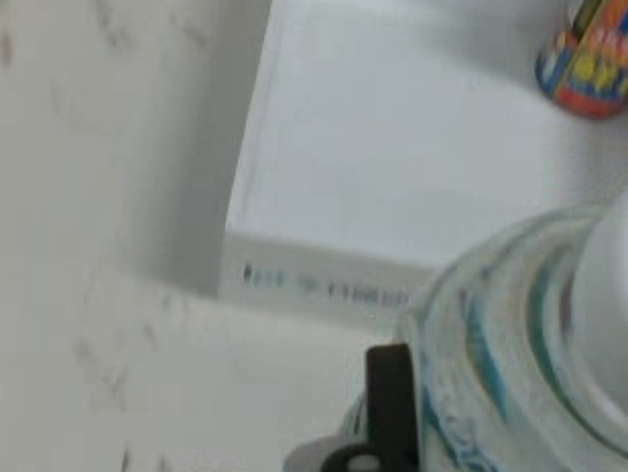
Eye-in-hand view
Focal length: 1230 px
camera range to the white box at x=336, y=153 = 608 millimeters
pixel x=163, y=424 z-depth = 543 millimeters
pixel x=196, y=444 depth value = 540 millimeters
pixel x=31, y=387 camera depth = 543 millimeters
Euclidean distance the white box at x=336, y=153 to pixel x=322, y=210 = 33 millimeters
Distance (pixel x=21, y=281, pixel x=131, y=224) = 56 millimeters
pixel x=21, y=281 camera distance = 564 millimeters
